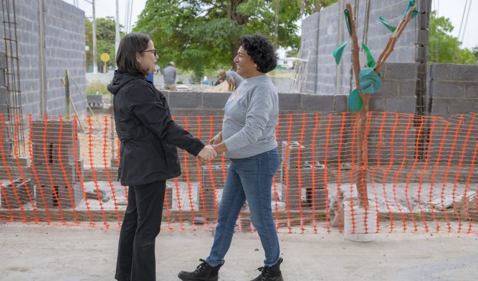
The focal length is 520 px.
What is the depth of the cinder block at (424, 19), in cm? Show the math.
Edge pixels: (423, 11), (423, 29)
Physical size: about 27.9 cm
Size in pixels = 29 - 11 = 18 px
Depth = focal length * physical size / size in pixels = 520 * 27.9 / 18 = 806.0 cm
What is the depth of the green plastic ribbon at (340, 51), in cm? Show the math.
Edge pixels: (347, 41), (337, 65)
Physical size: about 24.0 cm
Size in pixels = sqrt((347 - 337)^2 + (65 - 41)^2) = 26 px
Depth = focal length * physical size / size in pixels = 520 * 24.0 / 26 = 480.0 cm
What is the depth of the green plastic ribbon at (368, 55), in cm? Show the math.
Edge pixels: (364, 43), (371, 67)
Physical size: about 23.4 cm
Size in pixels = sqrt((371 - 364)^2 + (67 - 43)^2) = 25 px
Depth = focal length * physical size / size in pixels = 520 * 23.4 / 25 = 486.7 cm
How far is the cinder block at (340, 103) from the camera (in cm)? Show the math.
Edge pixels: (341, 95), (341, 111)
Physical size: about 25.7 cm
Size in pixels = 111 - 95 = 16 px
Depth = focal length * physical size / size in pixels = 520 * 25.7 / 16 = 835.2 cm
